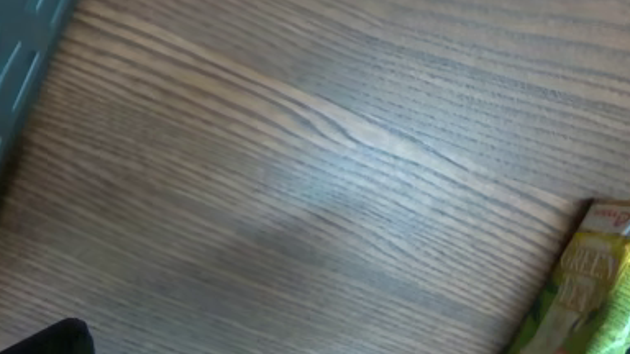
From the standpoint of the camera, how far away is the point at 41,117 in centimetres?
26.2

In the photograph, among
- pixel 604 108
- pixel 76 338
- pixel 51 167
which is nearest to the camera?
pixel 76 338

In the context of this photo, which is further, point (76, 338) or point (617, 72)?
point (617, 72)

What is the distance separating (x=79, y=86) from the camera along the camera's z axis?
10.36 inches

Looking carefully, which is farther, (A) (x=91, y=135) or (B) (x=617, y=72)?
(B) (x=617, y=72)

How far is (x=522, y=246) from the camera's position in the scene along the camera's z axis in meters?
0.28

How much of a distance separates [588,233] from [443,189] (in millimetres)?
79

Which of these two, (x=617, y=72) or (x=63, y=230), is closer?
(x=63, y=230)

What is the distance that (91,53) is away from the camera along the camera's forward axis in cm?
26.3

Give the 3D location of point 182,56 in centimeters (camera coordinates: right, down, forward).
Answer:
(-6.4, -5.9, 26.7)

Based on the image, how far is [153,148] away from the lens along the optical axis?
26.6 centimetres

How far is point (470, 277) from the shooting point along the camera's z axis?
0.28 meters

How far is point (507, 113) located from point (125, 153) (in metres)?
0.20

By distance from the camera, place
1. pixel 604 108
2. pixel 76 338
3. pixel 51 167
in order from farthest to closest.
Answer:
pixel 604 108 → pixel 51 167 → pixel 76 338

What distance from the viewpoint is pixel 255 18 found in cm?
27.0

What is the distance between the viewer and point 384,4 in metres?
0.28

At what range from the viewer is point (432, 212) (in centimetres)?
27.7

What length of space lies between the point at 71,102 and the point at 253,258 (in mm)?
114

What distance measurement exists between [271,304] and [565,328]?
5.68 inches

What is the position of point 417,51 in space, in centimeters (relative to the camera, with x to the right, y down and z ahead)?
(5.4, -6.6, 27.6)

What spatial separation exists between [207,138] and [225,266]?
0.06 meters

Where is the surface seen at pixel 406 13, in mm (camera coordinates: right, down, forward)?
(48, -86, 276)
